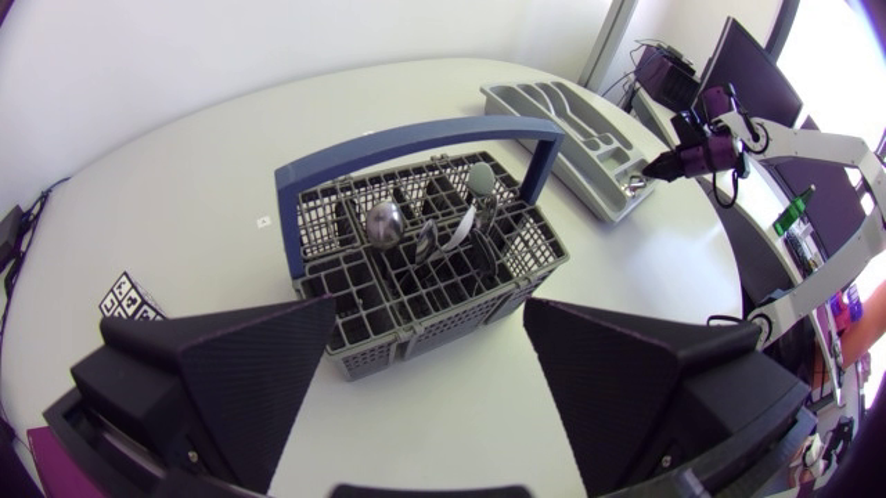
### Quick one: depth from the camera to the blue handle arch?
17.0 centimeters

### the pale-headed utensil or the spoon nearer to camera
The spoon

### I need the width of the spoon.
2.7 centimeters

